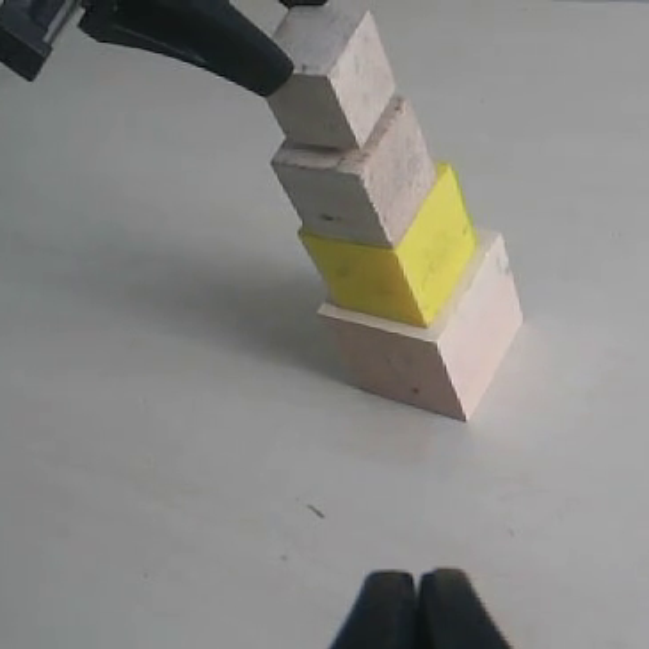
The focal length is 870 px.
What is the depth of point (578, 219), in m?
0.591
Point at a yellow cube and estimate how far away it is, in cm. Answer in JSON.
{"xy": [402, 283], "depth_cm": 43.5}
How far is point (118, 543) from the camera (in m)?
0.542
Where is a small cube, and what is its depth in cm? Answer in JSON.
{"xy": [335, 96], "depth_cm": 35.4}
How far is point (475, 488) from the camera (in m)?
0.495
